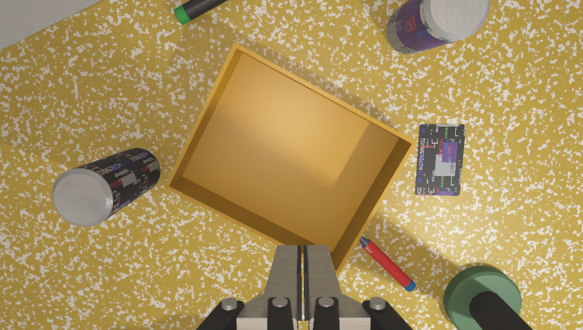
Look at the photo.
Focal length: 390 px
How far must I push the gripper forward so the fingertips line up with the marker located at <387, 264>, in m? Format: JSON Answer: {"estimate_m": 0.289}
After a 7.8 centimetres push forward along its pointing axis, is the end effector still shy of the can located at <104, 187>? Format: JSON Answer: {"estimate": true}
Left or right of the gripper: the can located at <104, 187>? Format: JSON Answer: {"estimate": "left"}
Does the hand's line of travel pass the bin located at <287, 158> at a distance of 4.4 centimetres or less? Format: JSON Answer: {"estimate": true}
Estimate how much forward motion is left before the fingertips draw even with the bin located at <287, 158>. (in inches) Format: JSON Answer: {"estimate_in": 11.8}
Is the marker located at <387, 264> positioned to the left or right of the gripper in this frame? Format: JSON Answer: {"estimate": "right"}
